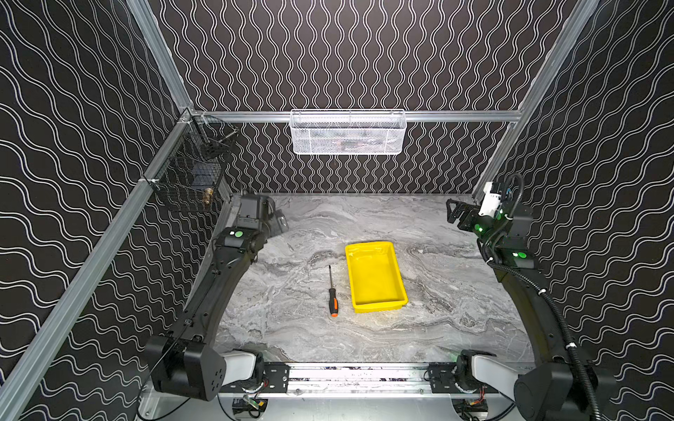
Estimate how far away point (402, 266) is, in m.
0.994
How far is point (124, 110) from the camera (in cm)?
66.4
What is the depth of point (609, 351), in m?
0.634
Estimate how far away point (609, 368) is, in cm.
38.9
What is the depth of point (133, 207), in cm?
65.7
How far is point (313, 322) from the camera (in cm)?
86.8
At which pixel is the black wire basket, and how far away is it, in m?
(189, 176), 0.958 m
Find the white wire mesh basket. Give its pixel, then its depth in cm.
(356, 132), 61.6 cm
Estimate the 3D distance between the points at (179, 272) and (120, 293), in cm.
25.2
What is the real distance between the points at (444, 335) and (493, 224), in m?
0.427
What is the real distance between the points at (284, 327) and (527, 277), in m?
0.690
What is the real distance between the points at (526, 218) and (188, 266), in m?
1.044
